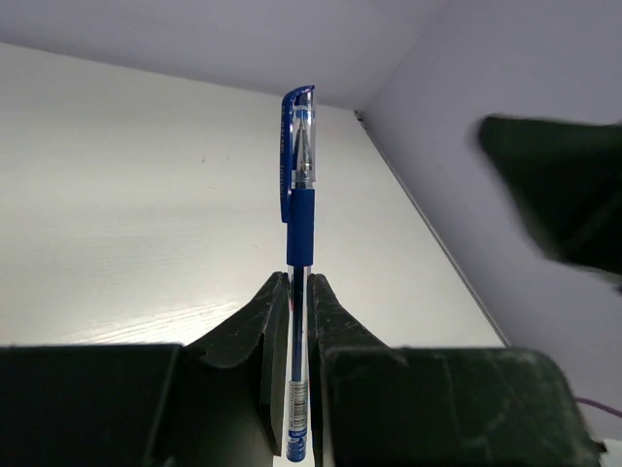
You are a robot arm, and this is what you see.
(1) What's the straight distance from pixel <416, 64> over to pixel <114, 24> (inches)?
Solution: I'd say 24.4 in.
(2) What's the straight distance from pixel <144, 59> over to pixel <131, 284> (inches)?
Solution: I'd say 16.7 in.
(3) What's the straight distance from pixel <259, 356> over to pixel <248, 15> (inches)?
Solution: I'd say 27.6 in.
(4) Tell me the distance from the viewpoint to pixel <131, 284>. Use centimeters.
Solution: 40.0 cm or so.
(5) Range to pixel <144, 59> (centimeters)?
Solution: 62.7 cm, roughly.
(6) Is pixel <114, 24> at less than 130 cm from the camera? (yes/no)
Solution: Yes
